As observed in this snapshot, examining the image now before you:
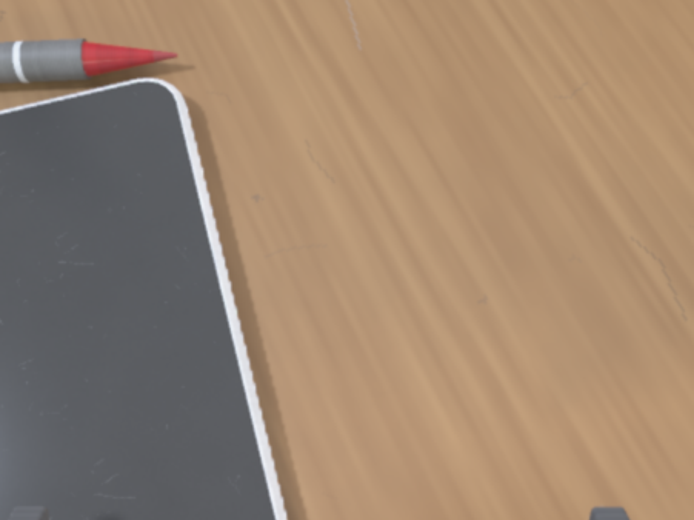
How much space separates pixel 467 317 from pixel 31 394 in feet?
0.335

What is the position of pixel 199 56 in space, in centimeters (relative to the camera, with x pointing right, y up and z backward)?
(-4.1, 5.7, -20.7)

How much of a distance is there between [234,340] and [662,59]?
14.1 cm

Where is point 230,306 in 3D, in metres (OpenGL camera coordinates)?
(-0.027, -0.011, -0.173)

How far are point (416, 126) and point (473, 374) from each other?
2.68 inches

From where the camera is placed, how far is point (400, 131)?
199 mm

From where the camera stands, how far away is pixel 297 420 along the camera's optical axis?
17.1 centimetres

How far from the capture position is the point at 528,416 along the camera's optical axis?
17.2 centimetres

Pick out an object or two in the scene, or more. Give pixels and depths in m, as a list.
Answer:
- phone (88,370): 0.166 m

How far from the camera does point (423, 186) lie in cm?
19.3

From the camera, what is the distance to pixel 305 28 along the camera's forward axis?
211mm

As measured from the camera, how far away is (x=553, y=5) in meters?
0.215

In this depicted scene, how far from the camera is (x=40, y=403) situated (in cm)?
16.3

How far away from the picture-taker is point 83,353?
16.7 centimetres
